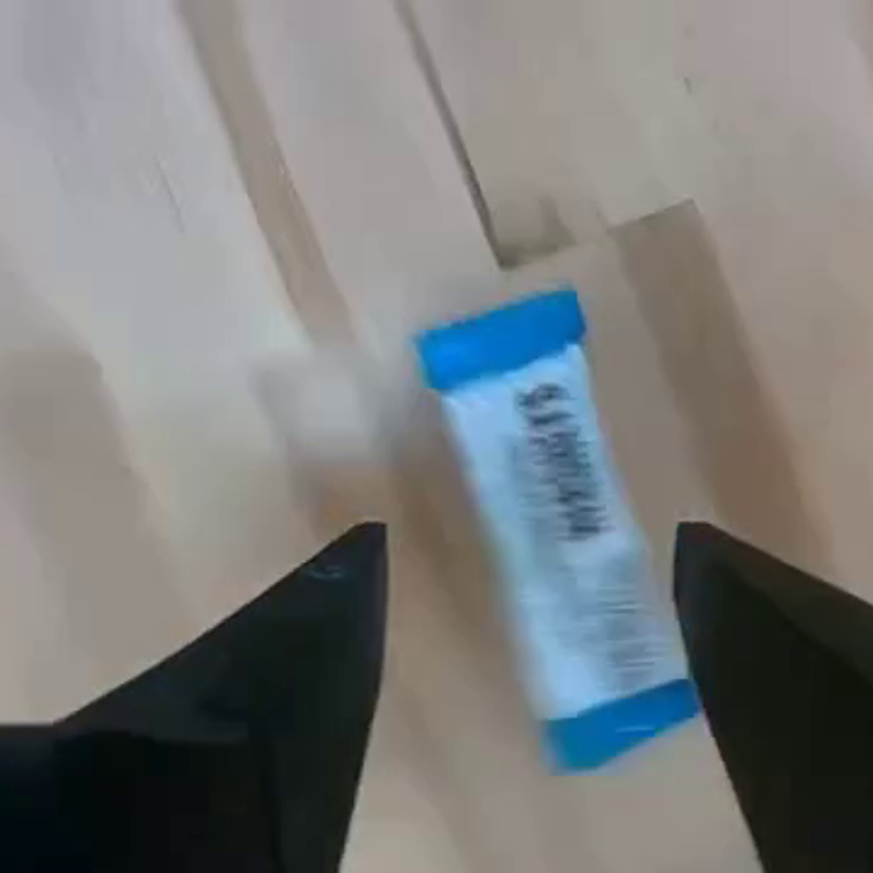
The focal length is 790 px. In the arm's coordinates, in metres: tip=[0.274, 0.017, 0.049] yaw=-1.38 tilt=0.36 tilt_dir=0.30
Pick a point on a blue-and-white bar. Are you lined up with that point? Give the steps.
Blue-and-white bar: pixel (549, 534)
Going straight down, the gripper lands at: (539, 530)
Gap right in the image ≈ 0.002 m
Gap up in the image ≈ -0.001 m
Image right, in the arm's axes = (cos(yaw), sin(yaw)) = (cos(-1.38), sin(-1.38)) = (0.190, -0.982)
Image up, in the arm's axes = (-sin(yaw), cos(yaw)) = (0.982, 0.190)
Move = gap right × image right + gap up × image up = 0.002 × (0.190, -0.982) + (-0.001) × (0.982, 0.190) = (-0.001, -0.002) m
Goal = tip + move = (0.274, 0.017) + (-0.001, -0.002) = (0.273, 0.015) m
Length of the move = √((-0.001)² + (-0.002)²) = 0.002 m
Lined up (within 0.02 m)? 0.002 < 0.02, so yes
